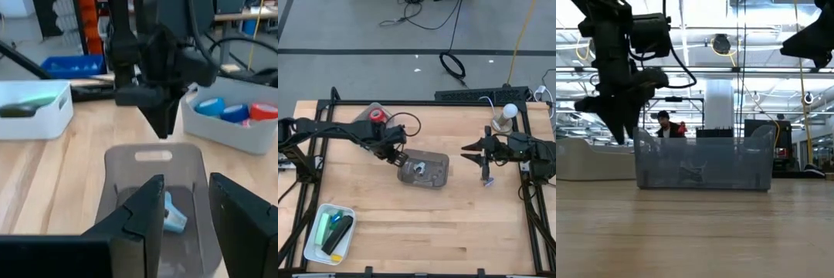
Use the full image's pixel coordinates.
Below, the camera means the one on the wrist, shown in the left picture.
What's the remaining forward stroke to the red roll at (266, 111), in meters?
Around 0.385 meters to go.

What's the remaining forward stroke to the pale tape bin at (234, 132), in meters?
Around 0.343 meters to go.

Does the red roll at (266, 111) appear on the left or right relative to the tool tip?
Hmm, right.

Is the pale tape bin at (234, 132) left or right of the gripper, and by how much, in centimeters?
Probably 12.4 centimeters right.

